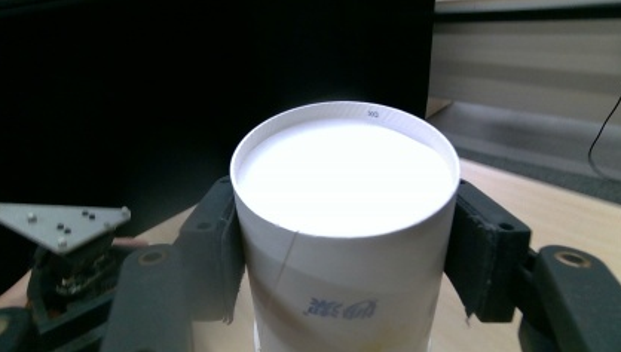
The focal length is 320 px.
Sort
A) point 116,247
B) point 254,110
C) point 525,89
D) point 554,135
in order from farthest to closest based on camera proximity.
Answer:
point 554,135 → point 525,89 → point 254,110 → point 116,247

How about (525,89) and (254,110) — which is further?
(525,89)

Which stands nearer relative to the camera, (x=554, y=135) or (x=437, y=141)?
(x=437, y=141)

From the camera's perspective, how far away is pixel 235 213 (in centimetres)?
8.1

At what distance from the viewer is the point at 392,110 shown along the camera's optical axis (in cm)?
9.2

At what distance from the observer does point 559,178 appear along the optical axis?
1.40 meters

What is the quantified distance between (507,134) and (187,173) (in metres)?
1.71

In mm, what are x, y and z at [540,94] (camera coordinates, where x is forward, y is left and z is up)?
(1405, -1007, 359)

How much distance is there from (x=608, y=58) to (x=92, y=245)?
1.65 metres

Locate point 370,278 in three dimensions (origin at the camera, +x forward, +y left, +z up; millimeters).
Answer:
(67, -13, -21)

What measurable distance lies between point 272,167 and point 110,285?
0.29 meters

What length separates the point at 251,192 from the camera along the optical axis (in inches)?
2.98

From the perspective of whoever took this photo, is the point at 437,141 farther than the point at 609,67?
No

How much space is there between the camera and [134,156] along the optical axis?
2.255ft

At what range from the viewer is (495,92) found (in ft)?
5.07

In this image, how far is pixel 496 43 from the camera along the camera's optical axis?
56.92 inches

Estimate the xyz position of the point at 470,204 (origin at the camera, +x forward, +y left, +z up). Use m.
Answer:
(0.082, -0.040, -0.007)

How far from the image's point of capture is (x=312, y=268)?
0.220ft

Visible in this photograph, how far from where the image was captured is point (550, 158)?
1.51 m

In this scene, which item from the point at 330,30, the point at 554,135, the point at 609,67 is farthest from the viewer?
the point at 554,135

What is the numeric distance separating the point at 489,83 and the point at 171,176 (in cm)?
150.2

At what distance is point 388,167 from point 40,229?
27.8 cm
